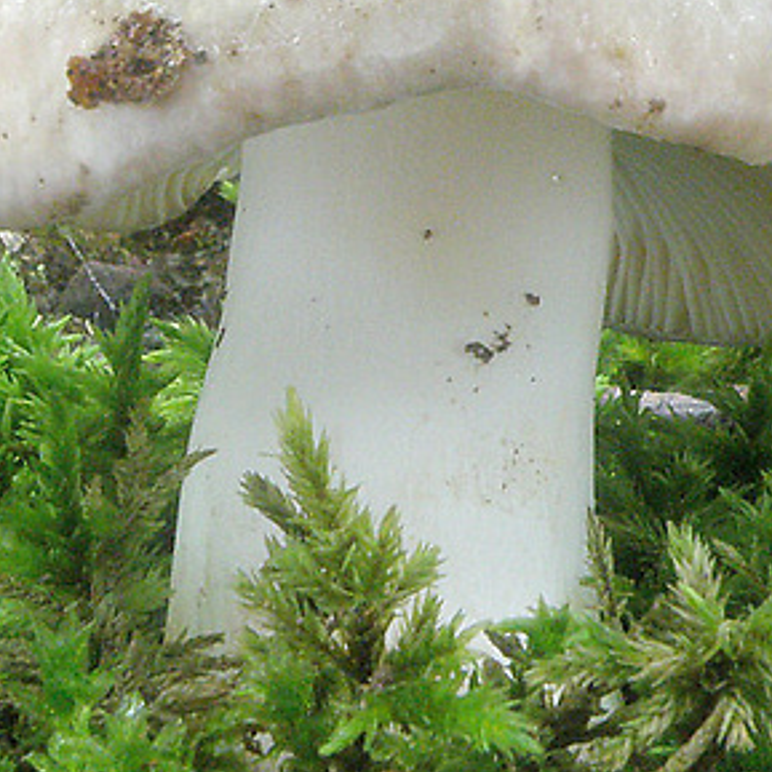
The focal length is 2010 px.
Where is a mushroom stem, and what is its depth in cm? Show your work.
Location: (412, 343)
Endpoints: (241, 626), (487, 92)
Size in the image = √((487 - 241)² + (626 - 92)²) = 588 px
Actual size ≈ 5.0 cm
Distance = focal length × actual size / size in the image = 2010 × 5.0 / 588 = 17.1 cm
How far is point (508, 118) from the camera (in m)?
0.170
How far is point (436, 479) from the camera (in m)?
0.169
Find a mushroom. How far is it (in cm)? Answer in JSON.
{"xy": [420, 137], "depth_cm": 16.9}
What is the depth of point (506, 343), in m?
0.171
